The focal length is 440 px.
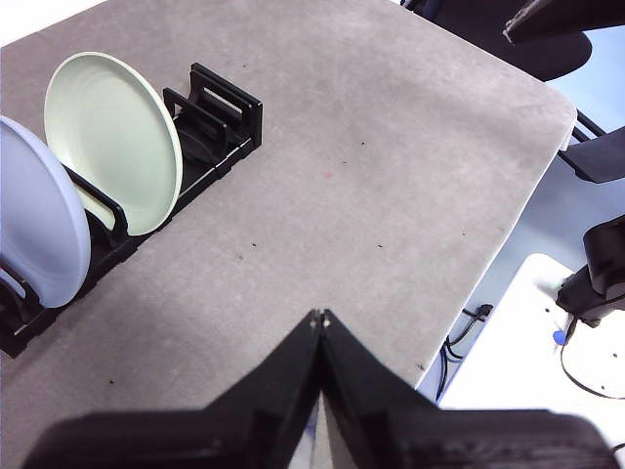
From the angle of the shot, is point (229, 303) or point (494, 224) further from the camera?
point (494, 224)

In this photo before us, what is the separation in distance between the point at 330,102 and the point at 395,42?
0.223 metres

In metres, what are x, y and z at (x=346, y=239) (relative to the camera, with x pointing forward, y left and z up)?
(0.584, -0.035, -0.006)

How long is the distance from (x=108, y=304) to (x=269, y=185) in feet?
0.826

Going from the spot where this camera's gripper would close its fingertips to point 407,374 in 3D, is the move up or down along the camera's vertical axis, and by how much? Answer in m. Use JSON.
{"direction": "down", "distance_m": 0.130}

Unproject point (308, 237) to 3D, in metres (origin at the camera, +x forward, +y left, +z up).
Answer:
(0.577, 0.015, -0.003)

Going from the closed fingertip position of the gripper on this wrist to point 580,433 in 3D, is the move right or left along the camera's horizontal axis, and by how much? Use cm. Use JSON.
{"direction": "right", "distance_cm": 3.2}

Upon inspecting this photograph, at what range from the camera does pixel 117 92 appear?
1.565ft

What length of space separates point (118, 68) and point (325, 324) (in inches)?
17.14

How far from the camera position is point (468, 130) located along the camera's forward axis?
28.98 inches

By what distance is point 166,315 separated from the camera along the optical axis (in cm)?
49.7

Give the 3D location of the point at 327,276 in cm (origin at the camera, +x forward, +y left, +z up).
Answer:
(55.1, -1.0, -5.1)

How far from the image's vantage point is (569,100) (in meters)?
0.816

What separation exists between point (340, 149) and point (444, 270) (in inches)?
9.43

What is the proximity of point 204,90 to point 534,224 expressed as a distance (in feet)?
4.559

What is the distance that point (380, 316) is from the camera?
0.532m

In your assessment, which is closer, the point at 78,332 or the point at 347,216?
the point at 78,332

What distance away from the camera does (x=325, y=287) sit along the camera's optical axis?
1.776ft

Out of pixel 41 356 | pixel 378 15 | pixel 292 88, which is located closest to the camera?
pixel 41 356

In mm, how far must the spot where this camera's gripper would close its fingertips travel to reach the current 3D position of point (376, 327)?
405

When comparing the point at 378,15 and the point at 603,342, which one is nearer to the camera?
the point at 603,342

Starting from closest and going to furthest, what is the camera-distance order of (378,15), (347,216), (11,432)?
(11,432) → (347,216) → (378,15)

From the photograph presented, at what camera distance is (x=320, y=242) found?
1.890ft

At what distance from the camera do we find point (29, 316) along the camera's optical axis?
0.457 m

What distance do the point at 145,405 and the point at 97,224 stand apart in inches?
8.51

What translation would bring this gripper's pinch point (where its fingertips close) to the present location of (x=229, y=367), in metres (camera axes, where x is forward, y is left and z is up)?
(0.341, 0.097, -0.115)

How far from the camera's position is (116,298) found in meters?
0.502
